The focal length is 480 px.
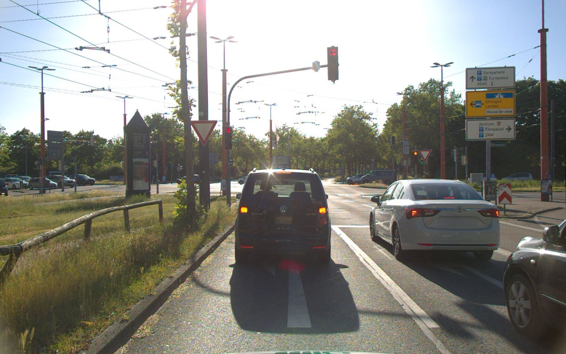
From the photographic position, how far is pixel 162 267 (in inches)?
281

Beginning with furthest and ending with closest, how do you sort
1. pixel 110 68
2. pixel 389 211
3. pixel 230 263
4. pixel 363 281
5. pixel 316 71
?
pixel 110 68
pixel 316 71
pixel 389 211
pixel 230 263
pixel 363 281

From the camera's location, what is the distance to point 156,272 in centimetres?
671

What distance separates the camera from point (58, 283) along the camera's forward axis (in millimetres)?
4994

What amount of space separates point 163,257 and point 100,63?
52.7 ft

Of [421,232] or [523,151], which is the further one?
[523,151]

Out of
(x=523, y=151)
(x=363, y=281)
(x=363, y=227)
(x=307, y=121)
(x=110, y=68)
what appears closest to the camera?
(x=363, y=281)

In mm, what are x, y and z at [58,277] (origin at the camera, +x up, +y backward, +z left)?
(-1042, -5028, 2417)

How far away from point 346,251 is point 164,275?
4.36 m

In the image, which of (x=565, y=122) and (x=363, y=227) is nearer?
(x=363, y=227)

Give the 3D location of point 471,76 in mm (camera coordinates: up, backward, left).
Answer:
(4394, -22420, -8656)

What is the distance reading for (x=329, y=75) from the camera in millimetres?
16851

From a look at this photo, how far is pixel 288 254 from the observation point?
8597 mm

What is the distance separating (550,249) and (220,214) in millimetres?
10342

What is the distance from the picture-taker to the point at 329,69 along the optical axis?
665 inches

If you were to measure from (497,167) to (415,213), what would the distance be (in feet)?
223

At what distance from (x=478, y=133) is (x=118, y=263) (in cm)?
1939

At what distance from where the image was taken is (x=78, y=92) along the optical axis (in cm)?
2210

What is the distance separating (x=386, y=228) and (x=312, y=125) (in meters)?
29.1

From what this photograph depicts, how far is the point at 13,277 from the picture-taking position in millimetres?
4436

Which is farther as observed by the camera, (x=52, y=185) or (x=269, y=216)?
(x=52, y=185)

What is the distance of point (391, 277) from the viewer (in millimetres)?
7340

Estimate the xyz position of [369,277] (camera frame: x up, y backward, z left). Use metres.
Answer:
(-1.49, -7.17, -1.24)
